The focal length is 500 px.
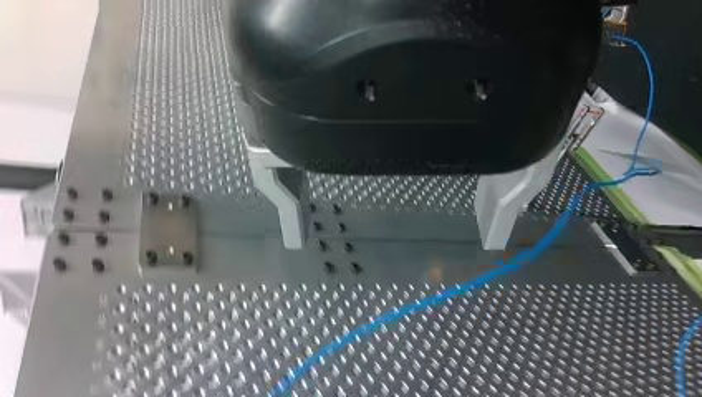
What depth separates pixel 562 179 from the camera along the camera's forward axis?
2.751ft

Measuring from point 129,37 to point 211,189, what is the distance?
1.105 ft

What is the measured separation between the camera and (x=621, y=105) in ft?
4.12

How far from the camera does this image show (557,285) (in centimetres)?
62.3

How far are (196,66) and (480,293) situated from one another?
50.9cm

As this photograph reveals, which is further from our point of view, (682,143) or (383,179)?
(682,143)

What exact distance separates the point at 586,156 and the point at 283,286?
69.2 cm

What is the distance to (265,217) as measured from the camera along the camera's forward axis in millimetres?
550

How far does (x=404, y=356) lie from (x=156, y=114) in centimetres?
41.6

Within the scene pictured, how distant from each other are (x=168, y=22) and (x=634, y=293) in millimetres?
794

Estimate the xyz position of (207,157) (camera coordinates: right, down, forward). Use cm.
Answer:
(-17.6, -6.6, 59.4)

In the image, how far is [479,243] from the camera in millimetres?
635

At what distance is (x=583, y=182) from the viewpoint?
0.85m

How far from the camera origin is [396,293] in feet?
1.73

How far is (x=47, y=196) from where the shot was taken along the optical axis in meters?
0.49

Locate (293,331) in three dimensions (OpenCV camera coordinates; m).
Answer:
(-0.056, 0.106, 0.452)

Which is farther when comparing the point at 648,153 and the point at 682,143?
the point at 682,143

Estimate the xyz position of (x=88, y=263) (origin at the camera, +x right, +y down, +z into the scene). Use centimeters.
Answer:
(-23.2, 4.3, 43.8)

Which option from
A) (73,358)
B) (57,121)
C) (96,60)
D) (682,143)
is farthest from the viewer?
(682,143)

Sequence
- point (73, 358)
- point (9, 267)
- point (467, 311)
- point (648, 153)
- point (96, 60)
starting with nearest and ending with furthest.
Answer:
point (73, 358), point (9, 267), point (467, 311), point (96, 60), point (648, 153)

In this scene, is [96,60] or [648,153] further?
[648,153]

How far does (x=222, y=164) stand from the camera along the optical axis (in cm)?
59.4

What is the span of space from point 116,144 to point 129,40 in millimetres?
250
